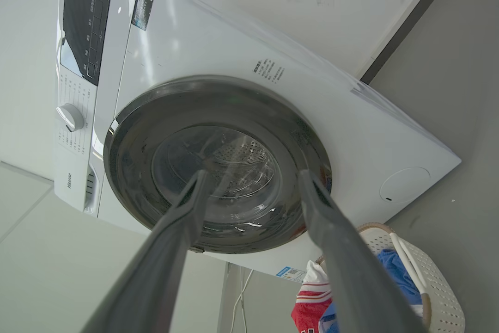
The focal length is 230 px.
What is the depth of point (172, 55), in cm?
37.4
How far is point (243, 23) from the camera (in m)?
0.386
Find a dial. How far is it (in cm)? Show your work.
Pixel: (68, 111)
Opposite edges: (64, 104), (78, 128)
Size in the image = sqrt((78 - 64)**2 + (128 - 104)**2) = 28 px
True size ~ 5.2 cm
Depth = focal length * true size / size in the image = 230 * 5.2 / 28 = 42.7 cm
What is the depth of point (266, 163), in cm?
53.0
